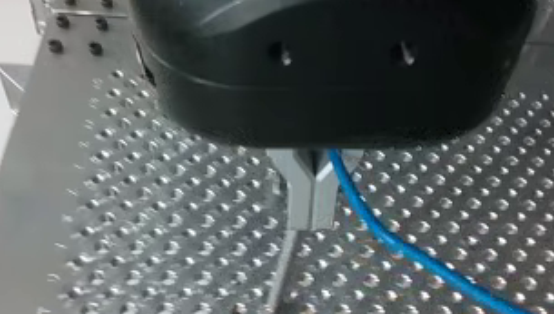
**What's the distance to the thin post located at (284, 273) from the camera position?**
~10.6 inches

**What's the distance to the point at (15, 109) from the camera position?**
~16.7 inches

**What's the distance to the point at (59, 244) from the camera position?**
~12.6 inches

**What's the distance to the point at (124, 206) from the camera position?**
~13.6 inches

**What's the distance to the point at (474, 166) from the camera position?**
~15.7 inches

